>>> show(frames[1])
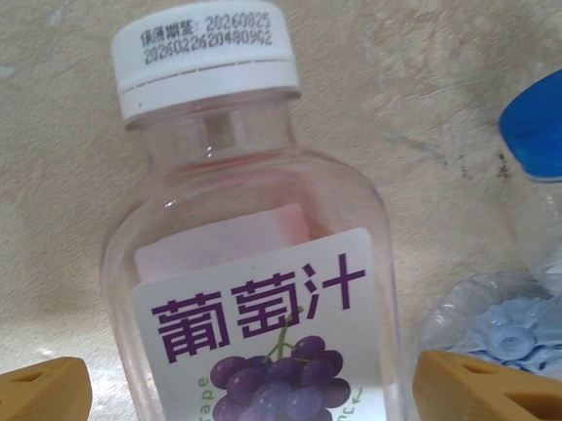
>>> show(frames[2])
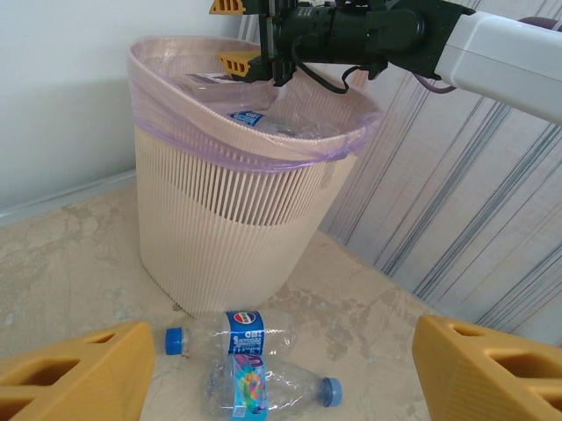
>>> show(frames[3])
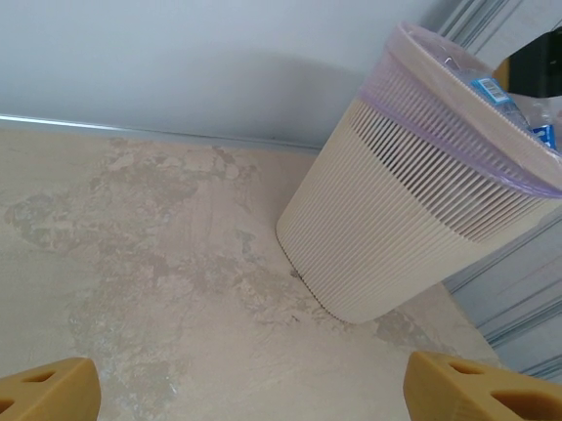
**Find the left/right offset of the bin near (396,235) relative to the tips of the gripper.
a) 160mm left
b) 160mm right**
b)

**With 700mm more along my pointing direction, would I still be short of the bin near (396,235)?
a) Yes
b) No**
b)

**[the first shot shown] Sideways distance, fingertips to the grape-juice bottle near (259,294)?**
2mm right

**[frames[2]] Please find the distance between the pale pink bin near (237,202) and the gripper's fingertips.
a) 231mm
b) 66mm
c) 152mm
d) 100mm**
a)

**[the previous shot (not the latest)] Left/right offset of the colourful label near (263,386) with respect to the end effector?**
17mm left

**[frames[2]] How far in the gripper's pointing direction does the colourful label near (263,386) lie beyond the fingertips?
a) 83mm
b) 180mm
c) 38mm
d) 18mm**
b)

